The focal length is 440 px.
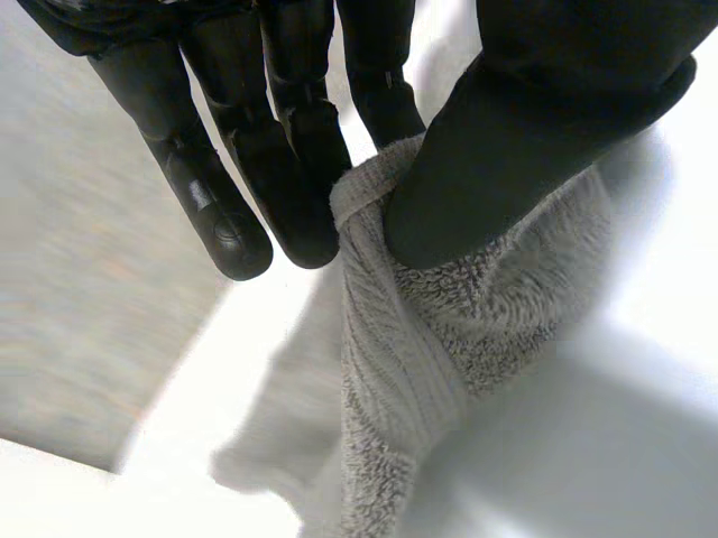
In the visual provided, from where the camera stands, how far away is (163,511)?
0.42 meters

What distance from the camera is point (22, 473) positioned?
0.52m

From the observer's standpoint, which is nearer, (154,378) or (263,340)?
(263,340)

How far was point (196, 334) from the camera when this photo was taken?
0.65 metres

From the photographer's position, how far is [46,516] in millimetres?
480

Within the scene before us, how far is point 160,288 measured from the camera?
0.62 m

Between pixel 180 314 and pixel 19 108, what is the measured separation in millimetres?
318

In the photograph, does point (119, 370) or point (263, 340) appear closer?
point (263, 340)

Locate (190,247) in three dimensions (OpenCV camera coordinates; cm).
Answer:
(-24.4, -3.7, 63.1)

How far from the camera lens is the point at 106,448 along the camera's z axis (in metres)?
0.62

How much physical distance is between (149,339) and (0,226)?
224mm

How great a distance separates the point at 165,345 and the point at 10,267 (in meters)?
0.21

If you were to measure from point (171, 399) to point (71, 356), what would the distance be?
0.14 meters

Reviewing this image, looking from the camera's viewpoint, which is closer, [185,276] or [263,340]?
[263,340]

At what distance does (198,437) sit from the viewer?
0.45 metres

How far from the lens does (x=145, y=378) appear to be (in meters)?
0.63

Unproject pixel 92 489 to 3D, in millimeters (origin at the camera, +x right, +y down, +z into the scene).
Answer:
(-343, 279, 560)

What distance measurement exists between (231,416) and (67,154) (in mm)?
397

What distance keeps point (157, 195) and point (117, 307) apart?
16.4 cm

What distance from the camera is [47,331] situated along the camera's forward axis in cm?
56.7

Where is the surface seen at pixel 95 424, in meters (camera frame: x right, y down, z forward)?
(-0.370, 0.212, 0.611)
